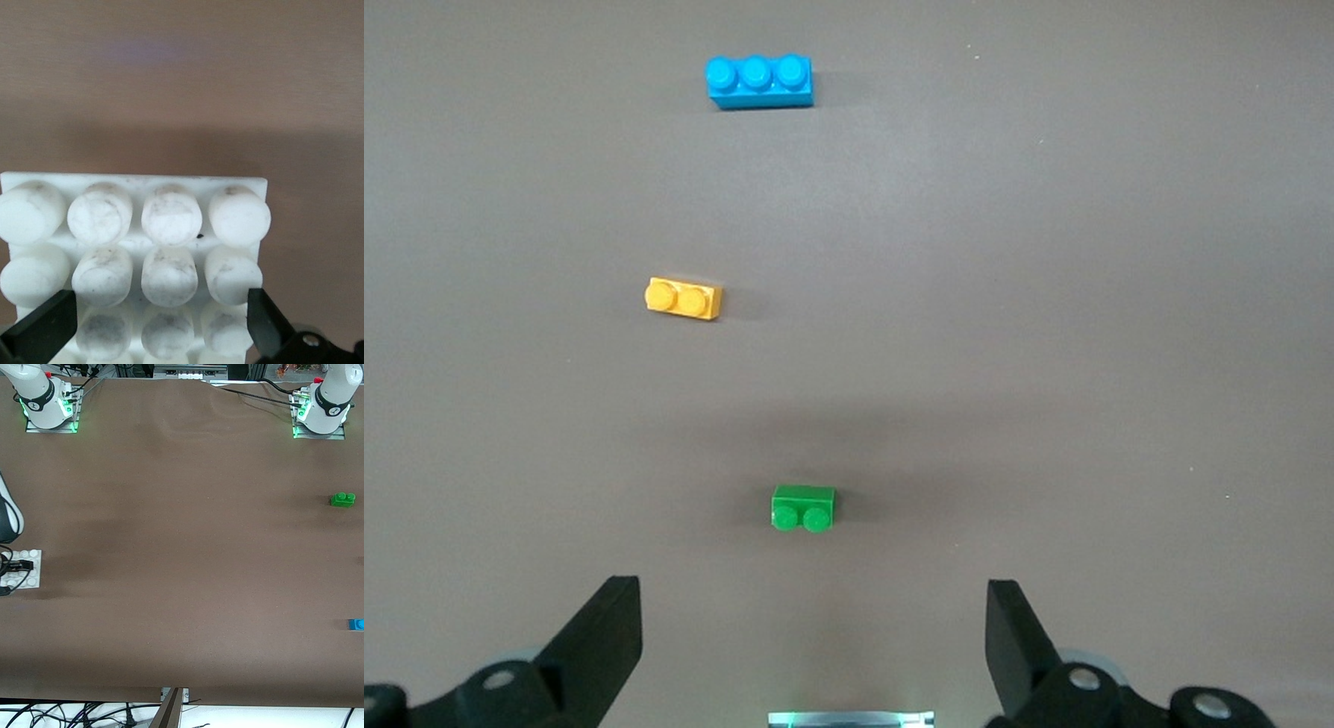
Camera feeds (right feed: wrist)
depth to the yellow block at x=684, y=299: 55.8 centimeters
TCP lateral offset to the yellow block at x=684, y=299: 15.1 centimeters left
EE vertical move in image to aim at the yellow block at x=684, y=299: up
